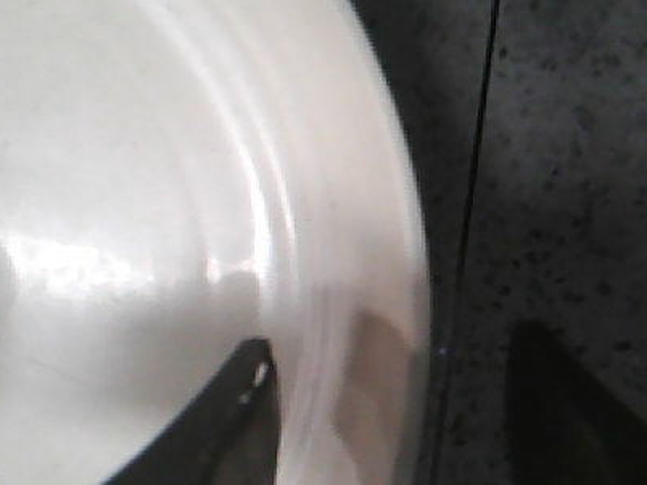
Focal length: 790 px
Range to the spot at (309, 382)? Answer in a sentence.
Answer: It's 14.1 centimeters away.
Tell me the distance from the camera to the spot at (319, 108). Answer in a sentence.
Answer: It's roughly 12.7 centimeters from the lens.
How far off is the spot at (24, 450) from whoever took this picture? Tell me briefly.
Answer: Looks like 15.6 centimeters.
